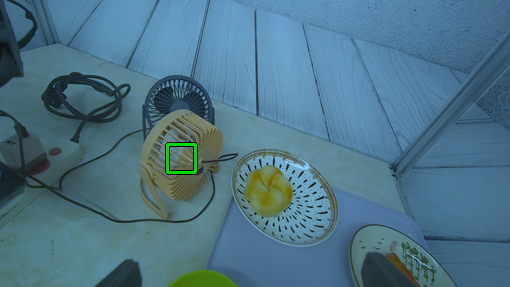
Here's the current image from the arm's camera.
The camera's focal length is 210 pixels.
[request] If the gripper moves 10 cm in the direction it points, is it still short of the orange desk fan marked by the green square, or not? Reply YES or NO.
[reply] YES
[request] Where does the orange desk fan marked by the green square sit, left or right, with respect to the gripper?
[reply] left
